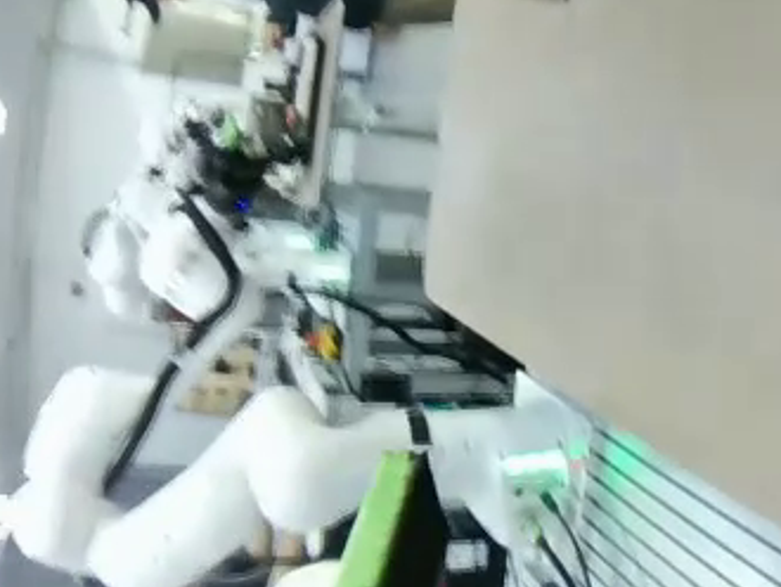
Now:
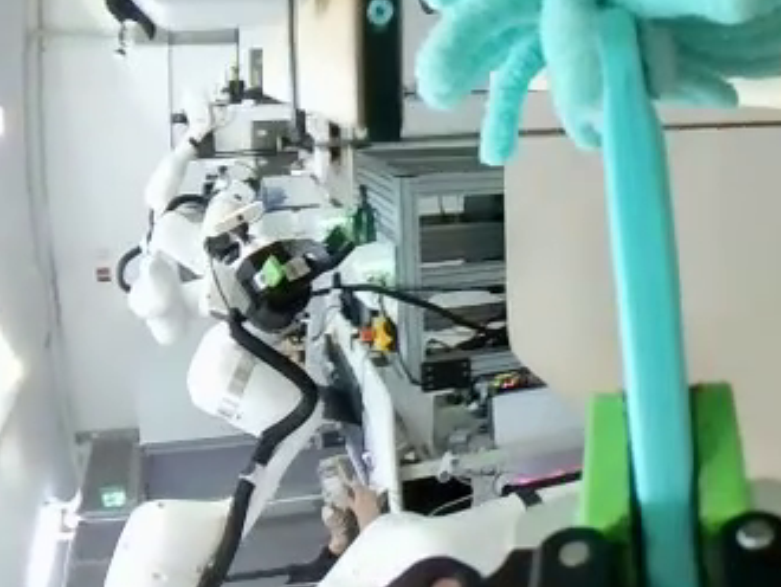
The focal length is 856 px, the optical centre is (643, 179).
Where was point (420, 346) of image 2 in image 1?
[363, 361]
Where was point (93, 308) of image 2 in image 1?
[62, 323]
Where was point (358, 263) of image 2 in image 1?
[316, 267]
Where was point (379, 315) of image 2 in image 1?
[328, 324]
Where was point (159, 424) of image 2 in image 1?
hidden
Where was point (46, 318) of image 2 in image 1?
[14, 319]
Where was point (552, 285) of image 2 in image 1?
[462, 212]
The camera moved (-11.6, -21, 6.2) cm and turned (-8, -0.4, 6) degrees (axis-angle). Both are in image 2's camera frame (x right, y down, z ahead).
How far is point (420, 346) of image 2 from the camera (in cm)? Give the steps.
Same point in image 1: (363, 361)
Lens distortion: too large to triangulate
Depth ≈ 239.1 cm
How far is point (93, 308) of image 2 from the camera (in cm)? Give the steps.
Same point in image 1: (62, 323)
Lens distortion: too large to triangulate
Depth ≈ 525.3 cm
